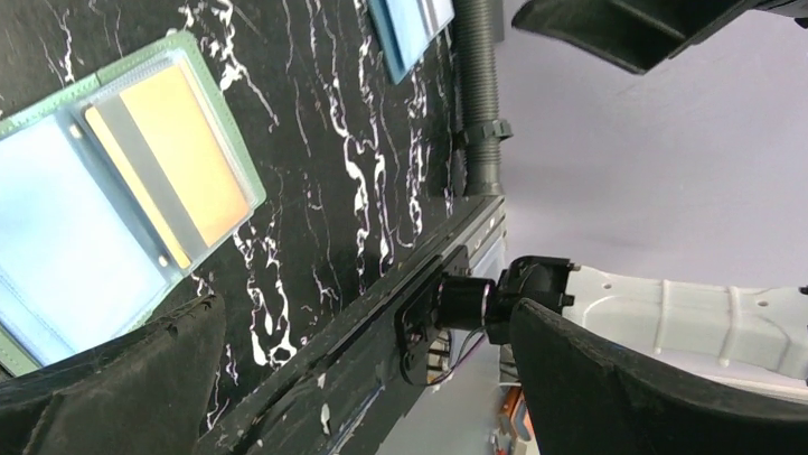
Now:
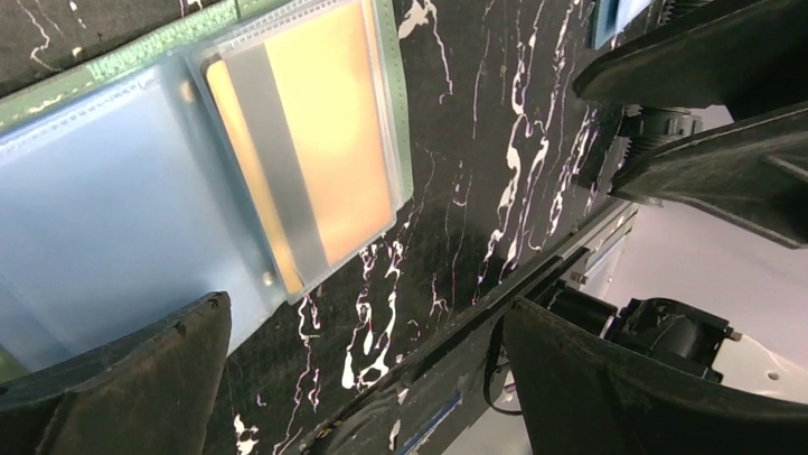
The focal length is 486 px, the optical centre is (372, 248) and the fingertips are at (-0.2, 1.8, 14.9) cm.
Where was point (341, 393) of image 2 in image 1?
[257, 369]
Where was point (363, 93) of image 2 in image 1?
[201, 126]
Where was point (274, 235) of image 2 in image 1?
[161, 226]
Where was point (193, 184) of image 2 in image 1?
[94, 193]
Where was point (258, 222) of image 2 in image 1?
[146, 218]
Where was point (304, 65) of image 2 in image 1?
[151, 107]
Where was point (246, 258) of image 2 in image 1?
[144, 245]
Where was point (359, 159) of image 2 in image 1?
[210, 169]
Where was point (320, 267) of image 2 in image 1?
[201, 248]
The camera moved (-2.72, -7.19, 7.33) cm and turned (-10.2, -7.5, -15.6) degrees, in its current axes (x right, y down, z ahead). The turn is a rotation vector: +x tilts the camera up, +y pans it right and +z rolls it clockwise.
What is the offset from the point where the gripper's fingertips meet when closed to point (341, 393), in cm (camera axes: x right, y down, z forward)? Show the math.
In image 1: (257, 369)
Lens distortion: small
With the camera's turn undone = (257, 369) rotated by (10.2, 7.5, 15.6) degrees = (308, 254)
Shift in y = 254 - 393 = -139 px
Pixels from centre = 254 - 248 = 6 px
Depth = (focal length · move down - pixels from centre · move ahead) / shift = (486 · (-7.19) - 6 · 7.33) / (-139) = (-3494.34 - 43.98) / (-139) = -3538.32 / (-139) = 25.5 cm
Right of the camera = (x - centre x) · depth / focal length = (341 - 372) · 25.5 / 486 = -1.6 cm
Down from the camera = (y - centre y) · depth / focal length = (393 - 248) · 25.5 / 486 = 7.6 cm
From the fingertips = (right, down, depth) - fingertips = (-1.6, 7.6, 25.5) - (-0.2, 1.8, 14.9) = (-1.4, 5.8, 10.6) cm
Between the fingers? no
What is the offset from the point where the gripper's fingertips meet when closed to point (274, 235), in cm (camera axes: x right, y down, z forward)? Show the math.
In image 1: (161, 226)
Lens distortion: small
With the camera's turn undone = (161, 226) rotated by (10.2, 7.5, 15.6) degrees = (252, 94)
Shift in y = 94 - 235 = -141 px
Pixels from centre = 94 - 248 = -154 px
Depth = (focal length · move down - pixels from centre · move ahead) / shift = (486 · (-7.19) - (-154) · 7.33) / (-141) = (-3494.34 - (-1128.82)) / (-141) = -2365.52 / (-141) = 16.8 cm
Right of the camera = (x - centre x) · depth / focal length = (274 - 372) · 16.8 / 486 = -3.4 cm
Down from the camera = (y - centre y) · depth / focal length = (235 - 248) · 16.8 / 486 = -0.4 cm
From the fingertips = (right, down, depth) - fingertips = (-3.4, -0.4, 16.8) - (-0.2, 1.8, 14.9) = (-3.2, -2.2, 1.9) cm
Between the fingers? no
